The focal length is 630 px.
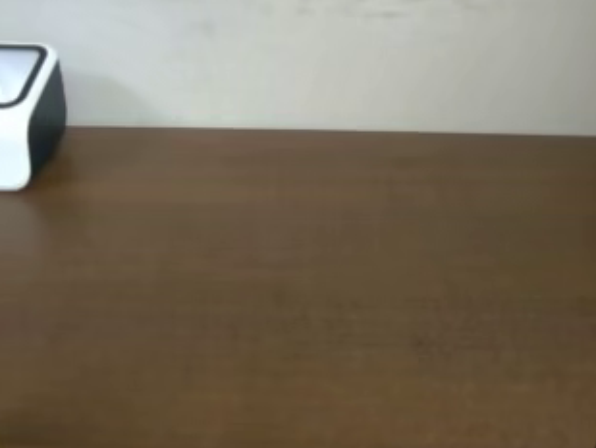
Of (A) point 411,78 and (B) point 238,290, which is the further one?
(A) point 411,78

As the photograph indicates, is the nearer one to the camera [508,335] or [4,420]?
[4,420]

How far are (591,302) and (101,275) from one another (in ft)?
1.040

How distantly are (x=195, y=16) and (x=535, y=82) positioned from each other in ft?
1.086

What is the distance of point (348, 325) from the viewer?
1.231ft

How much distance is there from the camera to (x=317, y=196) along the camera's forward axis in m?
0.512

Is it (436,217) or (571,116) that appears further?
(571,116)

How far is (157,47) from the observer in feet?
1.937

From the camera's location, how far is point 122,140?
23.61 inches

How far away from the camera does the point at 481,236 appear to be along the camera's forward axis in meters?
0.465

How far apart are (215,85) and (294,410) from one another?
380 mm

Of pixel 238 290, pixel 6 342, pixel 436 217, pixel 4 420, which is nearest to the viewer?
pixel 4 420

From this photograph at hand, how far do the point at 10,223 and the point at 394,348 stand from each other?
0.300 metres

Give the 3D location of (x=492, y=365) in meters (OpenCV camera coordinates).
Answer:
(0.108, 0.078, 0.349)

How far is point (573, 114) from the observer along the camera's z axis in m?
0.624

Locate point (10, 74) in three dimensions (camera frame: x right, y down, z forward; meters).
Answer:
(-0.243, -0.126, 0.520)

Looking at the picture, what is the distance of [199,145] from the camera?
1.936ft

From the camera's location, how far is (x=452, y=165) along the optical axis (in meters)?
0.568

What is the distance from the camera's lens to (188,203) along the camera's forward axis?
0.495 metres

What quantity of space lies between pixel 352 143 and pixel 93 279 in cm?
29.0

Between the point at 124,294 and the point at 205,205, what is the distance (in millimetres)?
122

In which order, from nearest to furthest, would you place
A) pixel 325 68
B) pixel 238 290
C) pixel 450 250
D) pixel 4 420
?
pixel 4 420 < pixel 238 290 < pixel 450 250 < pixel 325 68

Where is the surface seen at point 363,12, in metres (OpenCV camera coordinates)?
(0.060, -0.194, 0.571)
